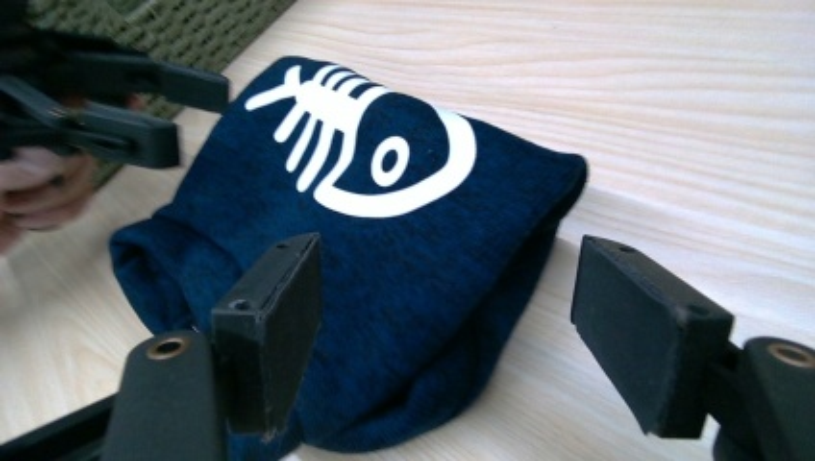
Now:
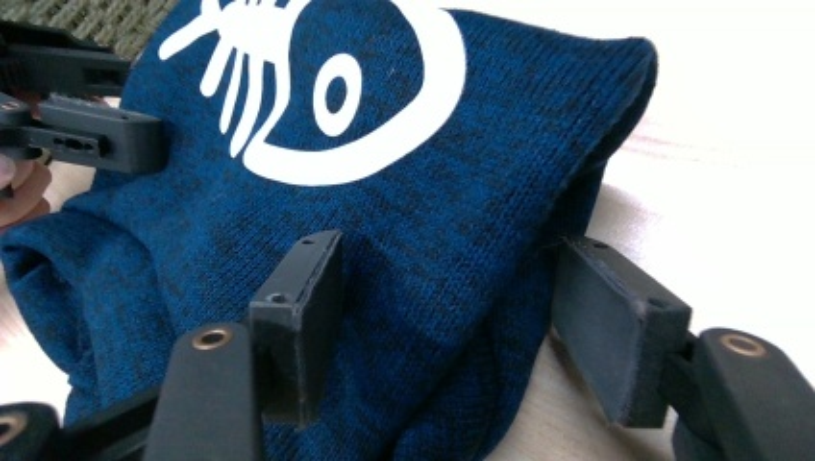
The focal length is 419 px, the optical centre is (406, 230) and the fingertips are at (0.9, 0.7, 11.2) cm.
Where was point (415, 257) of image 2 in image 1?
[433, 266]
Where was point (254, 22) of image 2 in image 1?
[329, 100]
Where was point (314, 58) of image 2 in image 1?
[376, 135]
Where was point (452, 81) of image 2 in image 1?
[467, 163]
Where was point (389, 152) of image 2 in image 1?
[419, 200]
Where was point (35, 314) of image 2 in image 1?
[136, 293]
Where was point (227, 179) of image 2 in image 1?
[302, 208]
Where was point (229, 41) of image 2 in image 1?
[304, 107]
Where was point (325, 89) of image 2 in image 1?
[382, 156]
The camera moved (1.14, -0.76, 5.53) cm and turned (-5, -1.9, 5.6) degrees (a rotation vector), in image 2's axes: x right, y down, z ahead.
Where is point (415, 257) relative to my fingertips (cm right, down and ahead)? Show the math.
In image 1: (433, 266)
Lens distortion: small
With the camera's turn undone = (433, 266) rotated by (5, 1.9, -5.6) degrees = (448, 226)
Shift in x = 448 - 415 = 33 px
Pixels from centre = 448 - 406 = 42 px
Depth = (focal length × move right - pixels from centre × move ahead) / shift = (419 × 1.14 - 42 × 5.53) / 33 = (477.66 - 232.26) / 33 = 245.4 / 33 = 7.4 cm
Right of the camera = (x - centre x) × depth / focal length = (415 - 406) × 7.4 / 419 = 0.2 cm
Down from the camera = (y - centre y) × depth / focal length = (257 - 230) × 7.4 / 419 = 0.5 cm
Offset = (right, down, depth) - fingertips = (0.2, 0.5, 7.4) - (0.9, 0.7, 11.2) = (-0.7, -0.2, -3.8) cm
Between the fingers? maybe
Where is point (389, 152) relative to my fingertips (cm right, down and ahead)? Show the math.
In image 1: (419, 200)
Lens distortion: small
With the camera's turn undone = (419, 200) rotated by (5, 1.9, -5.6) degrees = (428, 161)
Shift in x = 428 - 389 = 39 px
Pixels from centre = 428 - 406 = 22 px
Depth = (focal length × move right - pixels from centre × move ahead) / shift = (419 × 1.14 - 22 × 5.53) / 39 = (477.66 - 121.66) / 39 = 356 / 39 = 9.1 cm
Right of the camera = (x - centre x) × depth / focal length = (389 - 406) × 9.1 / 419 = -0.4 cm
Down from the camera = (y - centre y) × depth / focal length = (152 - 230) × 9.1 / 419 = -1.7 cm
Offset = (right, down, depth) - fingertips = (-0.4, -1.7, 9.1) - (0.9, 0.7, 11.2) = (-1.3, -2.4, -2.1) cm
Between the fingers? no
